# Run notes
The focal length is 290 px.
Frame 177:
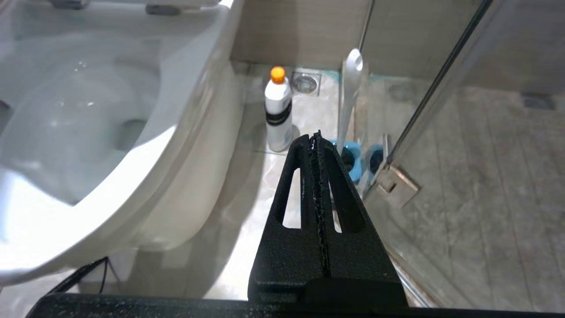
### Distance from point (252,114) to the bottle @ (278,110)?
23.8 cm

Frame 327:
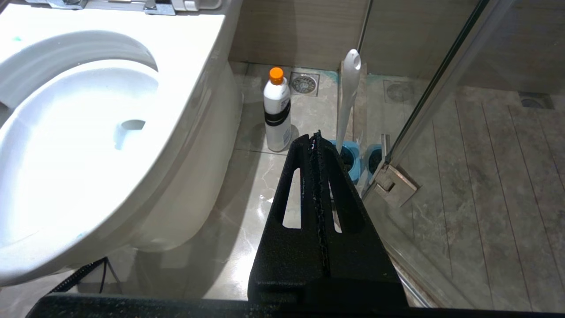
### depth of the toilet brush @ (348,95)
44.6 cm

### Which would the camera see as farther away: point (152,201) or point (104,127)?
point (104,127)

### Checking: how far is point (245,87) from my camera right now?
95.7 cm

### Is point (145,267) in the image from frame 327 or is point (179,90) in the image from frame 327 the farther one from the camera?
point (145,267) in the image from frame 327

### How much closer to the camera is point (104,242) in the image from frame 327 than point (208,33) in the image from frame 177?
12.8 cm

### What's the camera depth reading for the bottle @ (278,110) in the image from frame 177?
67.9 cm

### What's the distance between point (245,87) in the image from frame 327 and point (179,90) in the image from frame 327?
55.2 cm

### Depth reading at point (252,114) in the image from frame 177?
90.0 cm

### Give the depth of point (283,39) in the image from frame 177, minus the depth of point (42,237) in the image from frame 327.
60.1 cm

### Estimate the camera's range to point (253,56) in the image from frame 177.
98.1 cm

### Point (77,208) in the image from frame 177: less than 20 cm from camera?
nope

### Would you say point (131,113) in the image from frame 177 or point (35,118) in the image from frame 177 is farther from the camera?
point (131,113) in the image from frame 177

